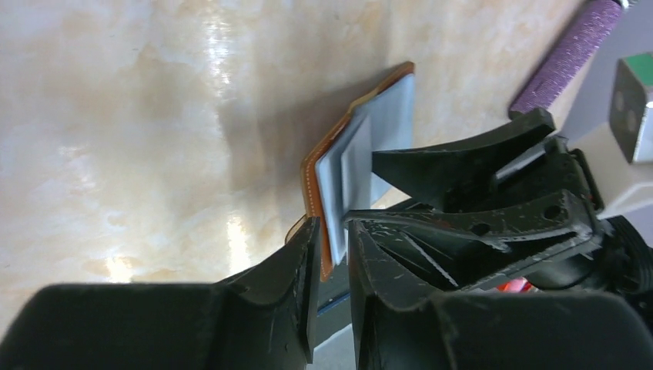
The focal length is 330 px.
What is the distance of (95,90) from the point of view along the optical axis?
0.476ft

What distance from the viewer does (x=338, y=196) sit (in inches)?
7.89

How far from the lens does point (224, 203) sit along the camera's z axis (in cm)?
21.6

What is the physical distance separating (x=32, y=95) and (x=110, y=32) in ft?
0.130

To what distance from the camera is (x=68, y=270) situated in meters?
0.171

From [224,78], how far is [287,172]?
3.20 inches

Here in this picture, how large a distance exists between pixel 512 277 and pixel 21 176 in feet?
0.779

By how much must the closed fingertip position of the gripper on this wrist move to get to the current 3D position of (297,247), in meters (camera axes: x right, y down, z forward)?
(-0.011, 0.001, -0.042)

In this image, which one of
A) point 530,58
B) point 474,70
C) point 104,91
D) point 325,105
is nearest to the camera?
point 104,91

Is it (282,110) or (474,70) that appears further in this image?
(474,70)

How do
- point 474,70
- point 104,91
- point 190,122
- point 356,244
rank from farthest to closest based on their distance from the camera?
point 474,70 → point 190,122 → point 104,91 → point 356,244

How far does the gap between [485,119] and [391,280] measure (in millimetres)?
382

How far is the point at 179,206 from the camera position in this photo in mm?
196

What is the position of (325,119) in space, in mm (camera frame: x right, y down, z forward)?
(-5, -47, 239)

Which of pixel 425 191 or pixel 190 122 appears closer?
pixel 190 122

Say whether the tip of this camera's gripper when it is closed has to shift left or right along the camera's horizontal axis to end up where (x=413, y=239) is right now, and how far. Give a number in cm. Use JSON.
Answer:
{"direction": "right", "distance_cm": 4.8}

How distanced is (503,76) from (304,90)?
282 mm

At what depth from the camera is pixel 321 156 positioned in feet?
0.603

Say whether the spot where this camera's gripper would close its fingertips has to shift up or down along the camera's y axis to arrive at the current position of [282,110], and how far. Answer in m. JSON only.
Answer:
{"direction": "up", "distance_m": 0.067}

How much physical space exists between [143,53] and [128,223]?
0.090 metres

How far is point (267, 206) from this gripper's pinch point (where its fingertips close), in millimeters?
103

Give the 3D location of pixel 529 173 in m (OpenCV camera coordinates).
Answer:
(0.121, -0.007, 0.203)

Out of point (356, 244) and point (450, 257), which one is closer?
point (356, 244)

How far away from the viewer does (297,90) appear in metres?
0.213

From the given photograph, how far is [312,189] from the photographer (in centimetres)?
18.6

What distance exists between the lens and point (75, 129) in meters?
0.147

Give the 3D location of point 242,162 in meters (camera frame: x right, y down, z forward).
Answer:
(-0.057, -0.014, 0.210)
